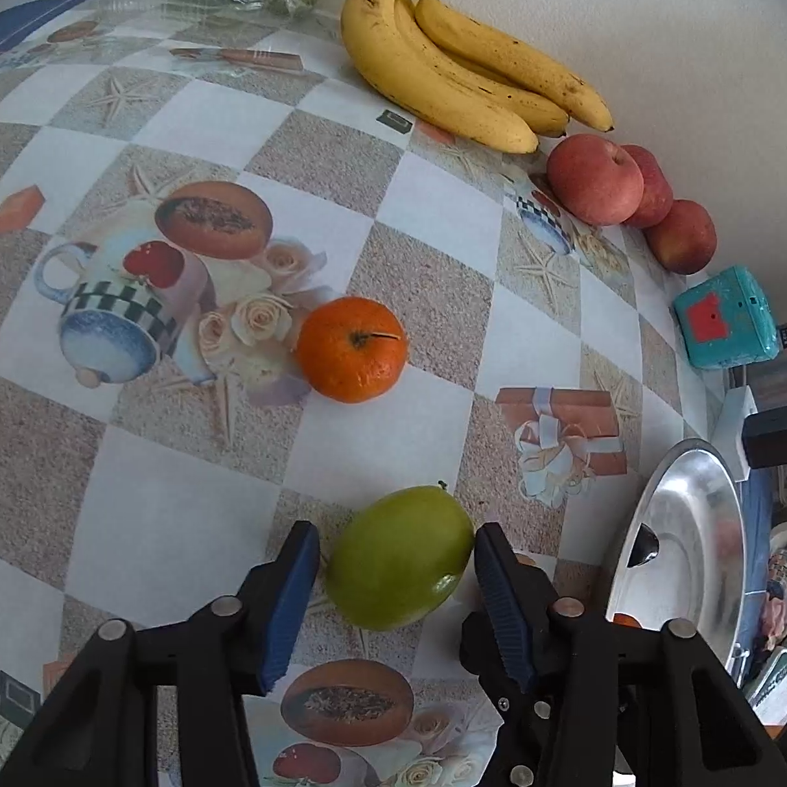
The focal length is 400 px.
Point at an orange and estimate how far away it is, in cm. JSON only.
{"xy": [352, 349], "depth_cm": 12.0}
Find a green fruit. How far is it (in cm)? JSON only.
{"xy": [399, 556], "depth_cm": 10.7}
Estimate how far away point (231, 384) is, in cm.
12.9
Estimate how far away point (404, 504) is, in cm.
11.5
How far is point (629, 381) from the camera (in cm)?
22.1
